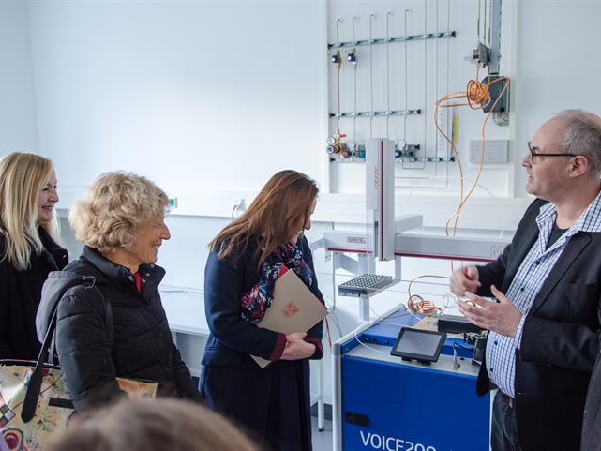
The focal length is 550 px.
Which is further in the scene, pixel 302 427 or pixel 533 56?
pixel 533 56

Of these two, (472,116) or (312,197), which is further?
(472,116)

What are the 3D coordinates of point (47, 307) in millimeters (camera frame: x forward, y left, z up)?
(1345, 611, -197)

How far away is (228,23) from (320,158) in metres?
1.07

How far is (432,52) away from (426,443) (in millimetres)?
1966

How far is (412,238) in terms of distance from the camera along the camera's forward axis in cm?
212

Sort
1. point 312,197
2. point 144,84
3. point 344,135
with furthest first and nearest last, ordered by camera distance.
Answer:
point 144,84 → point 344,135 → point 312,197

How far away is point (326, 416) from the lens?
3.41m

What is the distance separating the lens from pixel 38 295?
1.75m

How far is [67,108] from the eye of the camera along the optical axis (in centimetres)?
428

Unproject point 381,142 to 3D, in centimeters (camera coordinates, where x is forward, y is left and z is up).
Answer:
(198, -29, 30)

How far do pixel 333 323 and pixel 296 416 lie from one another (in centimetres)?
151

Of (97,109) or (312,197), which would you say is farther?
(97,109)

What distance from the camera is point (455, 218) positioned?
291 centimetres

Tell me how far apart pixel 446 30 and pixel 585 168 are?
159 cm

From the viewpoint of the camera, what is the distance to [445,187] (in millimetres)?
2988

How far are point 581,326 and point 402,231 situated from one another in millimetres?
935

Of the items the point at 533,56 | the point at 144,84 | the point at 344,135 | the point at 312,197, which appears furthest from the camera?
the point at 144,84

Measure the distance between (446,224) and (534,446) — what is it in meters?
1.58

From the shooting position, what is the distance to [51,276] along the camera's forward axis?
1407mm

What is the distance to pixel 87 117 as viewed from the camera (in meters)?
4.20

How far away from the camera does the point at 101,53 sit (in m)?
4.06

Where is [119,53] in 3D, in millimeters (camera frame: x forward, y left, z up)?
(3983, 1296, 1230)
